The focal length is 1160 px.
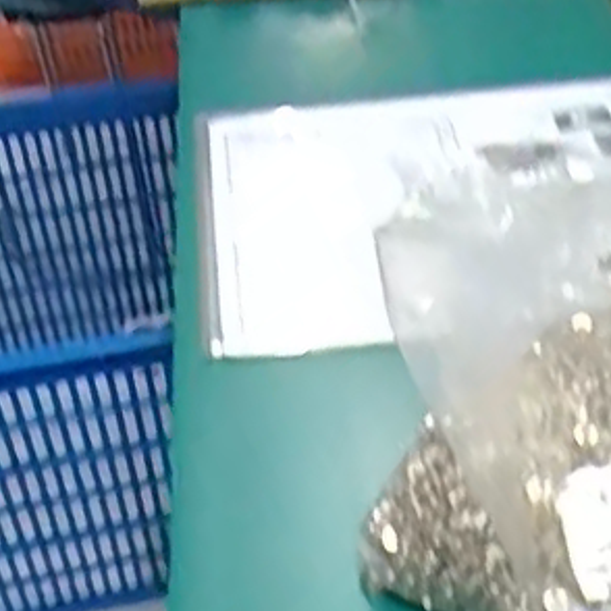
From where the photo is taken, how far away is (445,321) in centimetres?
37.2

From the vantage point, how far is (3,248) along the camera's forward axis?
1.506m

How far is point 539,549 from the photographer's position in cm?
38.5

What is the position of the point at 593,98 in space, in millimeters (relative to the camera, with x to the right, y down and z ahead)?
(171, -123, 685)

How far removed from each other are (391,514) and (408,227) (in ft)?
0.425

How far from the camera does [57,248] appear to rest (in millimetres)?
1535

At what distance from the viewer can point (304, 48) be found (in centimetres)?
82.6

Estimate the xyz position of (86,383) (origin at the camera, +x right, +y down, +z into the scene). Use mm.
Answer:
(-201, 72, 1083)

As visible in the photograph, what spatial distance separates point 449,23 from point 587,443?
1.584 ft

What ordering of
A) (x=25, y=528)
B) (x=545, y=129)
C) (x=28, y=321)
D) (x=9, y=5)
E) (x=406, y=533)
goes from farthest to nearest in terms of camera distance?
(x=28, y=321) > (x=9, y=5) > (x=25, y=528) > (x=545, y=129) > (x=406, y=533)

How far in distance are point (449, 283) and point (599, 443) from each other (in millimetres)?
94

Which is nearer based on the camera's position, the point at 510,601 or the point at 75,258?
the point at 510,601

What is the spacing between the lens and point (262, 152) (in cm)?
68.5

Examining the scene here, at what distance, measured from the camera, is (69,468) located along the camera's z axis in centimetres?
116.2

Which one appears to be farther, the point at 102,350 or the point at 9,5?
the point at 9,5

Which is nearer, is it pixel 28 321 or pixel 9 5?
pixel 9 5

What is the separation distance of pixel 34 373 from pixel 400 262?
760mm

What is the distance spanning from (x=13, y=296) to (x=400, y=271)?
4.249ft

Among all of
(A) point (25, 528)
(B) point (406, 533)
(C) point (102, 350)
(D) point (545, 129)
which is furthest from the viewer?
(A) point (25, 528)

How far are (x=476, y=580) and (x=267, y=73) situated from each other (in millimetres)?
510

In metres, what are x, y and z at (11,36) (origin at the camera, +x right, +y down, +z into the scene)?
(-0.497, -0.456, 2.025)

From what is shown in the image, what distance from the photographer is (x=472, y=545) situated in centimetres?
39.7

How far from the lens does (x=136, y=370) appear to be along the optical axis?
3.557ft
